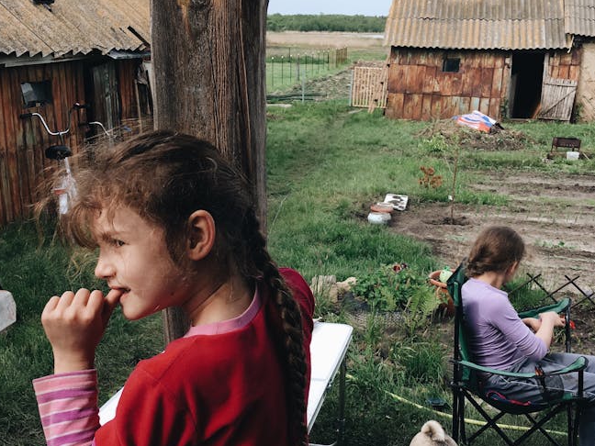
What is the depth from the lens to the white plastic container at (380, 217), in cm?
1002.3
